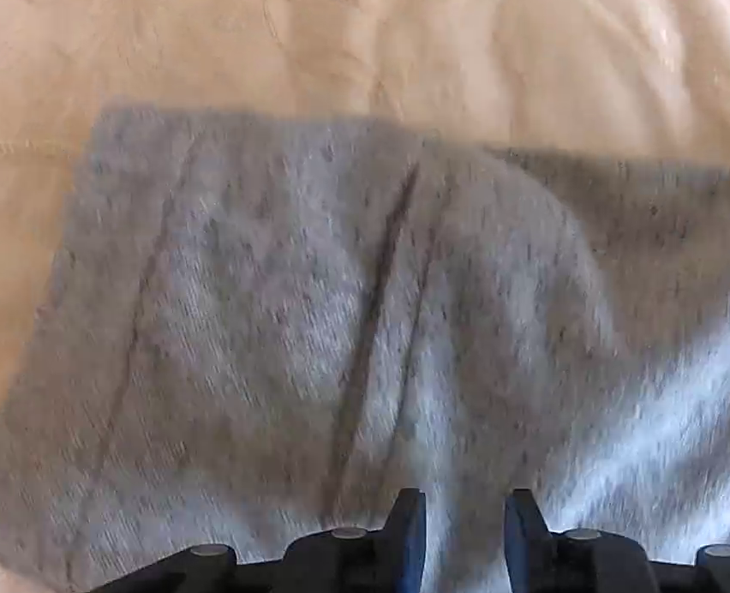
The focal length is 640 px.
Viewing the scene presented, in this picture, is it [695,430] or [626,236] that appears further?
[626,236]

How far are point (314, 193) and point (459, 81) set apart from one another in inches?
3.43

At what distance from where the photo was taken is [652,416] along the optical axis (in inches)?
5.61

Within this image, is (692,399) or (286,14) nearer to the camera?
(692,399)

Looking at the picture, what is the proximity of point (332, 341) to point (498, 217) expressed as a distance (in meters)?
0.053

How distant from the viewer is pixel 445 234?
16.2cm

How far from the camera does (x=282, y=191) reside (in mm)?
169

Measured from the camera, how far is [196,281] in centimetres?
16.3

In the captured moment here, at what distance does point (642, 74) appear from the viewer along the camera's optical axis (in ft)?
0.740

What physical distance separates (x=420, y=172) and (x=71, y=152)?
13.1 centimetres

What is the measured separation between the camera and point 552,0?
23.9cm

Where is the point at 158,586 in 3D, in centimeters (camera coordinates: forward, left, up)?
(8.4, 3.2, -4.1)

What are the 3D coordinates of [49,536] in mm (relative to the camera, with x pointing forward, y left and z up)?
(143, 85, -59)

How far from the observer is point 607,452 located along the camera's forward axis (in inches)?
5.60

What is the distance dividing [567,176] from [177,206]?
0.371 feet

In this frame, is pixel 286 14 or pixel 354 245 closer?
pixel 354 245

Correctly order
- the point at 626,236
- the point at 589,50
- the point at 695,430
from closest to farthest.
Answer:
the point at 695,430, the point at 626,236, the point at 589,50

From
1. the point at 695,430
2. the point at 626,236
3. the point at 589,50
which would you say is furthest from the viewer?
the point at 589,50

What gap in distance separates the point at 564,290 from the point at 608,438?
0.128 ft

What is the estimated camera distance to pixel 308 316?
160mm

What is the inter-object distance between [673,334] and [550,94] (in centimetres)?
11.3

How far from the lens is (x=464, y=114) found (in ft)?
0.712

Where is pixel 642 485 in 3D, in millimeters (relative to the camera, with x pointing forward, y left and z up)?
(144, -69, -47)
